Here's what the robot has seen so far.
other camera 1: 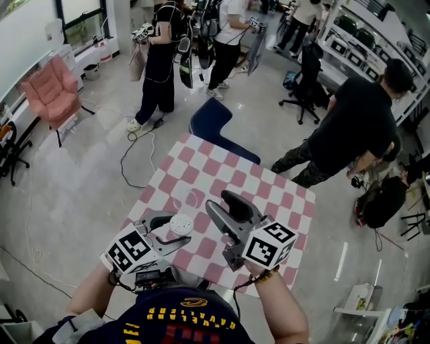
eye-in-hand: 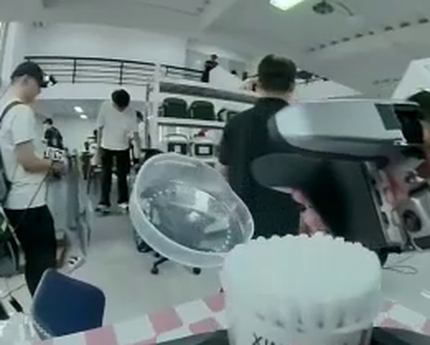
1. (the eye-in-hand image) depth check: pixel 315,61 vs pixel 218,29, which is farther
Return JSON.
{"estimate": "pixel 315,61"}
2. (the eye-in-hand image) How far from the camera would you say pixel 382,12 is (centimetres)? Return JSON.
{"estimate_cm": 230}
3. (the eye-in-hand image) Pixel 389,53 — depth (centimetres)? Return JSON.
{"estimate_cm": 317}
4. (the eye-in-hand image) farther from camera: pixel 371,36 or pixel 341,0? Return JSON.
{"estimate": "pixel 371,36"}
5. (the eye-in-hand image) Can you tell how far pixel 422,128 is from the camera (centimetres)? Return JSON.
{"estimate_cm": 13}
